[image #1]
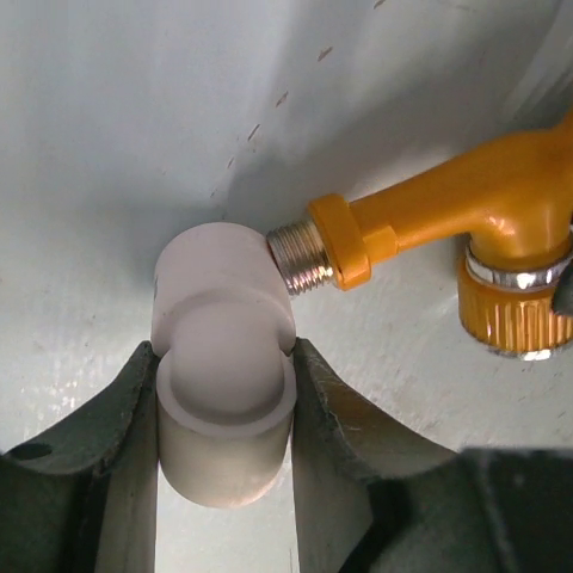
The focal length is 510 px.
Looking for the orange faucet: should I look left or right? right
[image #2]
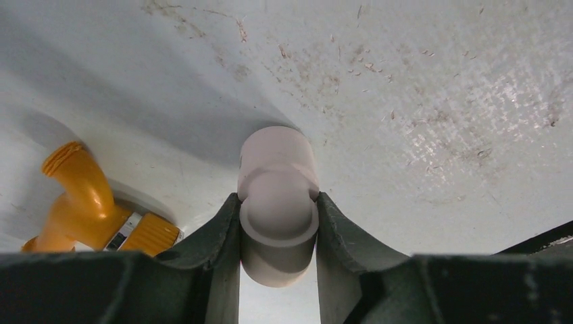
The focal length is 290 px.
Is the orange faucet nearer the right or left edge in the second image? left
